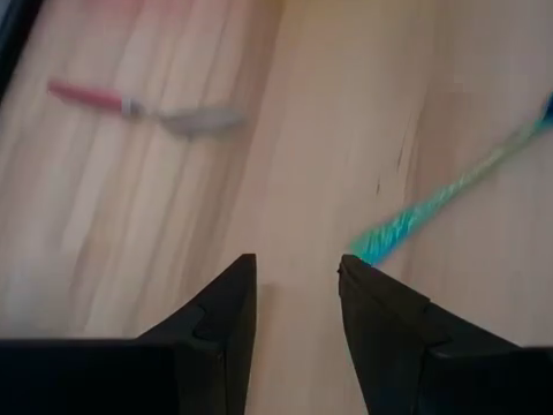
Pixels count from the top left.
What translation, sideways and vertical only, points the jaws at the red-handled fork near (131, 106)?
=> Left: 0.125 meters, then up: 0.032 meters.
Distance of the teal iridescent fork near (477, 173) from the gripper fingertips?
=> 0.162 meters.
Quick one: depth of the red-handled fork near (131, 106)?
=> 0.301 meters.
